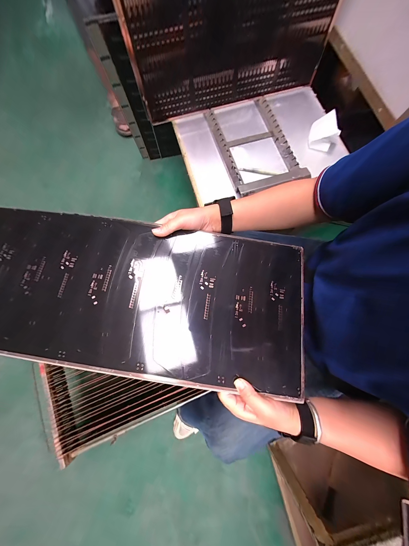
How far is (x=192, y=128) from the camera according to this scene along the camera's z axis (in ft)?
1.860

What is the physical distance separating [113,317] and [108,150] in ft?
4.408

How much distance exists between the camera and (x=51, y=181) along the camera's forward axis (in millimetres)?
1304

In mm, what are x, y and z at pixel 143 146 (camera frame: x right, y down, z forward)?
(-340, -698, 1028)

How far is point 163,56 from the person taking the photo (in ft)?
1.396

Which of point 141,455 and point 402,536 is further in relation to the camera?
point 141,455

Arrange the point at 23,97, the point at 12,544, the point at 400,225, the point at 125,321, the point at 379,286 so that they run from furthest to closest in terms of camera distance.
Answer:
the point at 23,97 > the point at 12,544 > the point at 125,321 > the point at 379,286 > the point at 400,225

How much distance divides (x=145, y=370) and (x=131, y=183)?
110.3cm

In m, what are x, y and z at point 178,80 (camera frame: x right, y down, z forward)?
(-0.066, -0.488, 0.471)

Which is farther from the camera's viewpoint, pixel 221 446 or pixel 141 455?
pixel 141 455

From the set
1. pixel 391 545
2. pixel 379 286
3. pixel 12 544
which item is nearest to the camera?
pixel 379 286

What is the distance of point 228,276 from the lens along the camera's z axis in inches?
12.79

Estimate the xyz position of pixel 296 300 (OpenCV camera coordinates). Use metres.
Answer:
(0.157, 0.047, 0.317)

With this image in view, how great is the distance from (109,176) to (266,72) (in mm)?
995

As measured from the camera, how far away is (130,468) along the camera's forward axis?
79.1 centimetres

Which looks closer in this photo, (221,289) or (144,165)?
(221,289)

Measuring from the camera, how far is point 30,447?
0.825m

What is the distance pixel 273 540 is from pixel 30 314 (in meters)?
1.187

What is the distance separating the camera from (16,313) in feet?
1.007

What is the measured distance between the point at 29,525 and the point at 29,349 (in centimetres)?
106.2

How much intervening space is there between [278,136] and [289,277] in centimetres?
46.8

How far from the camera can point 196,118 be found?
56.2cm

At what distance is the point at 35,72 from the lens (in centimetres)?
111.7
